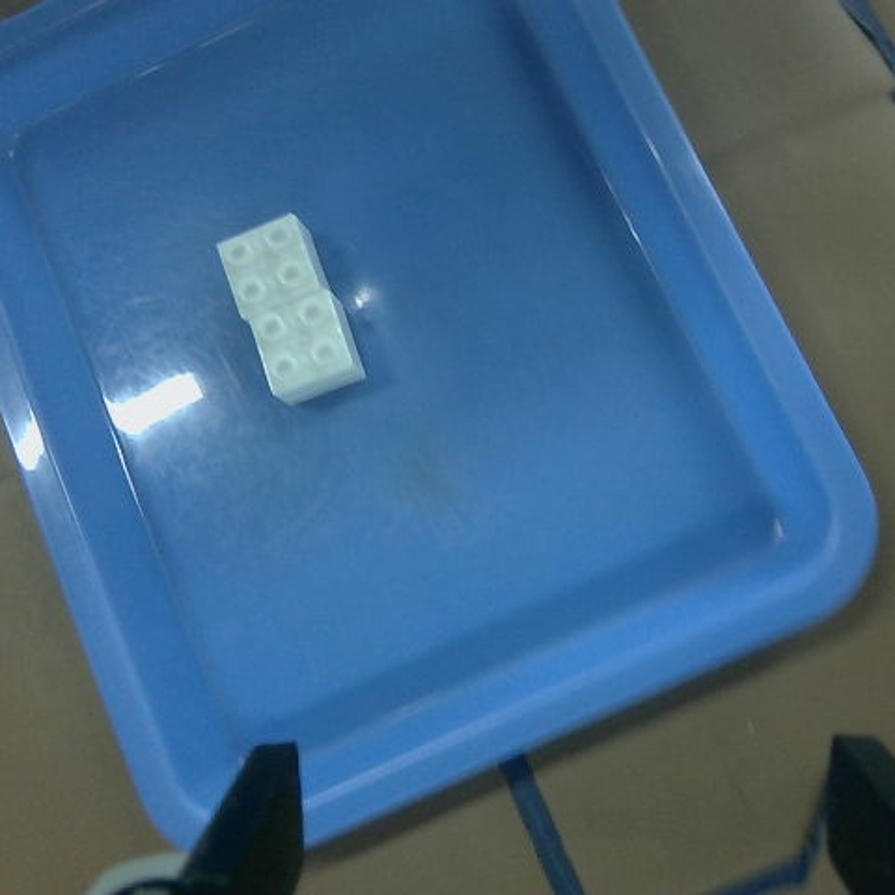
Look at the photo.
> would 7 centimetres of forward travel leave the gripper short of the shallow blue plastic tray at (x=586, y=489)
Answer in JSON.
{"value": true}
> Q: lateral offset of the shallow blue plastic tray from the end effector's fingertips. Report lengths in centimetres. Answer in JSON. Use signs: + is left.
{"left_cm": -2.1}
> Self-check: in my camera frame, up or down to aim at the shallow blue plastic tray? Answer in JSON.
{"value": "up"}
